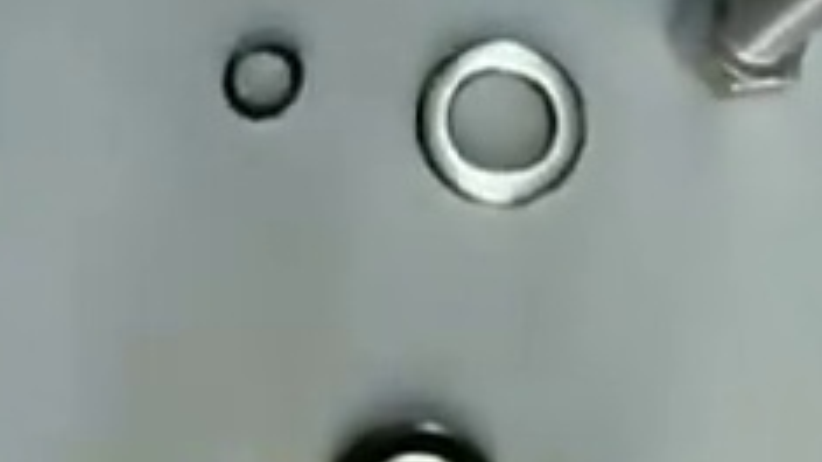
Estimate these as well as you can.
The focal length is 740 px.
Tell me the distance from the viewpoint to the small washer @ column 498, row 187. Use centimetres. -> 14.7 centimeters
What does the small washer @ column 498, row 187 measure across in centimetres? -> 3.4 centimeters
